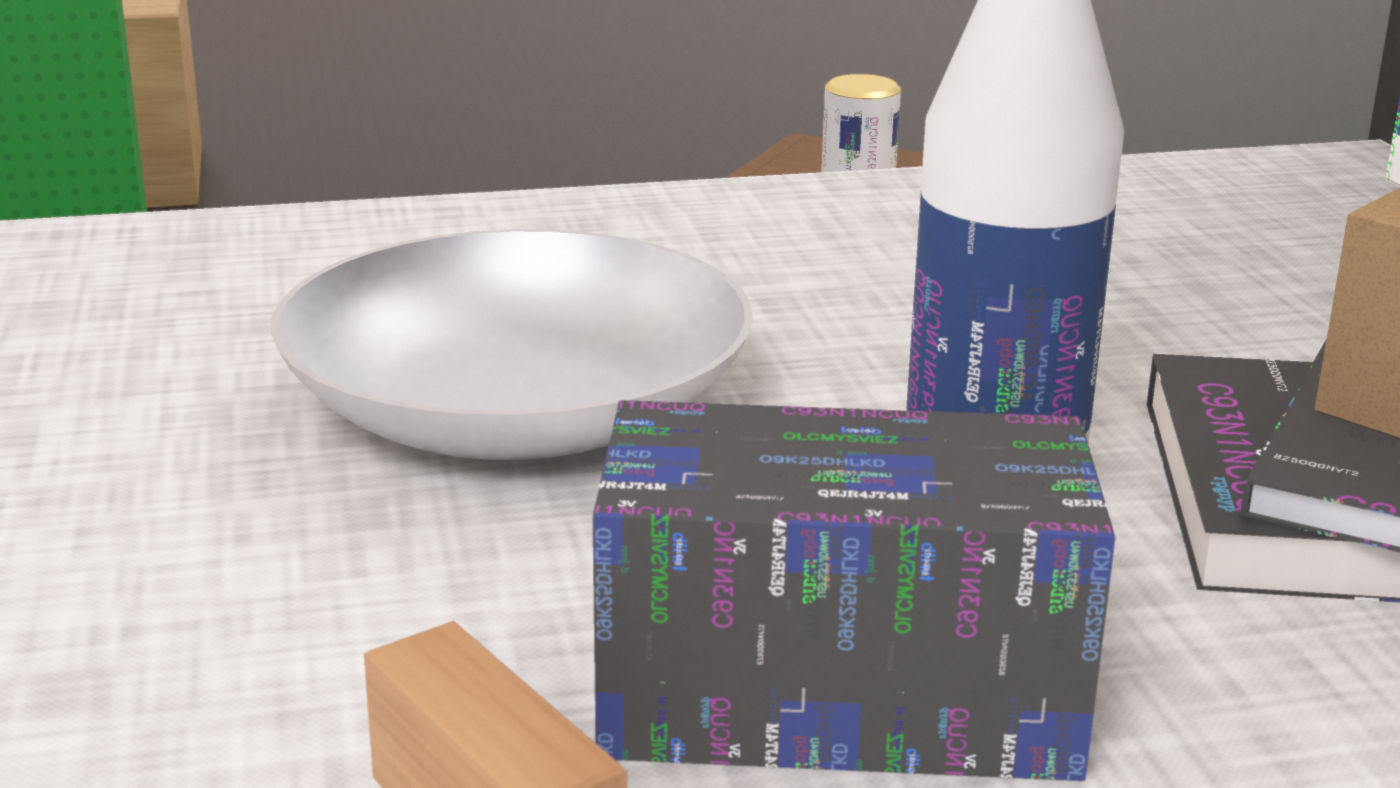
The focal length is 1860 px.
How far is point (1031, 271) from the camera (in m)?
0.557
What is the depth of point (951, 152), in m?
0.554
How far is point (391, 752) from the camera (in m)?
0.476
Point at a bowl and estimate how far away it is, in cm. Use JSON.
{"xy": [509, 338], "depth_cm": 74.4}
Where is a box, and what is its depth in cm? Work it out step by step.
Pixel: (849, 590)
Edge pixels: (593, 577), (1107, 600)
Apparent size = √((1107 − 593)² + (600 − 577)²) = 515 px
Real size ≈ 13.1 cm
Depth = focal length × real size ÷ apparent size = 1860 × 13.1 ÷ 515 = 47.3 cm
